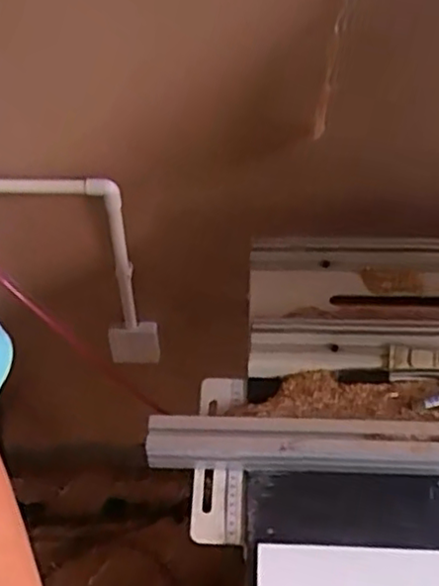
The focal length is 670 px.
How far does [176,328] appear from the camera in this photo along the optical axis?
1.21 meters

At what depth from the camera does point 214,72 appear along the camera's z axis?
787 mm

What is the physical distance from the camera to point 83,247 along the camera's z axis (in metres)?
1.06

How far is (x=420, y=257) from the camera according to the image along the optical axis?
87.1 centimetres

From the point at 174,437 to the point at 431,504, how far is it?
27.7 cm

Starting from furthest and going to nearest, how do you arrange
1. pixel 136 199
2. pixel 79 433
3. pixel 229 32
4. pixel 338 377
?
pixel 79 433 → pixel 136 199 → pixel 338 377 → pixel 229 32

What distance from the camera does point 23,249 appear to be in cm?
110.9

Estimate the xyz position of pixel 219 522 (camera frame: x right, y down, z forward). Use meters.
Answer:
(0.001, 0.231, 0.683)

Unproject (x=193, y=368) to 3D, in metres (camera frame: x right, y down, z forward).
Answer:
(-0.048, 0.139, 1.237)

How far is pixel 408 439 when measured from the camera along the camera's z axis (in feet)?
2.29

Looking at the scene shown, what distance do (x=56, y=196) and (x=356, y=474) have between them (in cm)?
57.8

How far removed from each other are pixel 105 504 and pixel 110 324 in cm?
58.9

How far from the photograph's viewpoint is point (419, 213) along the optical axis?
3.567 ft

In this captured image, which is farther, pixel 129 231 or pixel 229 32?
pixel 129 231

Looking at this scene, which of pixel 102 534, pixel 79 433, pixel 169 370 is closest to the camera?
pixel 169 370

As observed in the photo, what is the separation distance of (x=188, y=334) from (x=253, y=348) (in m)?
0.42

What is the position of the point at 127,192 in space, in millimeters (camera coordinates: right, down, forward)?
(-138, -150, 1005)

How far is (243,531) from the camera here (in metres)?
0.67

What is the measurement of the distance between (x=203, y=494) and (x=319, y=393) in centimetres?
17.2

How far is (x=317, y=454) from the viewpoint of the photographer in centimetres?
69.6

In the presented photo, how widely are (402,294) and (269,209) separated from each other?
281 mm

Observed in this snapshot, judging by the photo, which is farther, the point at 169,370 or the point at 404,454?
the point at 169,370

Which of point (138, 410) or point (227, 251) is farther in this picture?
point (138, 410)
